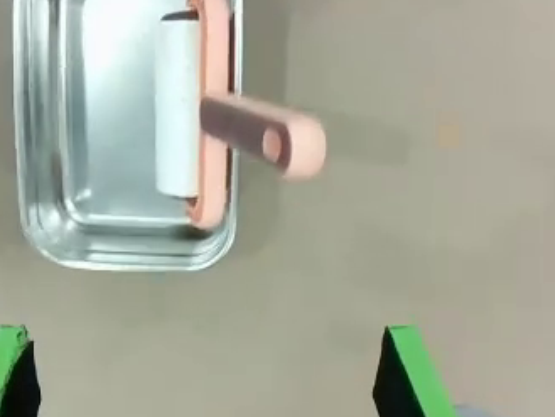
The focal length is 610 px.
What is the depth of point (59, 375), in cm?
43.5
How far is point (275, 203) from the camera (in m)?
0.395
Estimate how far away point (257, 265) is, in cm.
40.5
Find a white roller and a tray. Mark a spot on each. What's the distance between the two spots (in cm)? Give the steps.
White roller: pixel (179, 36), depth ≈ 32.7 cm
Tray: pixel (90, 2), depth ≈ 37.0 cm
Difference across the image ≈ 7.0 cm
Depth difference = 37.0 - 32.7 = 4.3 cm
Total distance = √(difference across the image² + depth difference²) = √(7.0² + 4.3²) = 8.2 cm
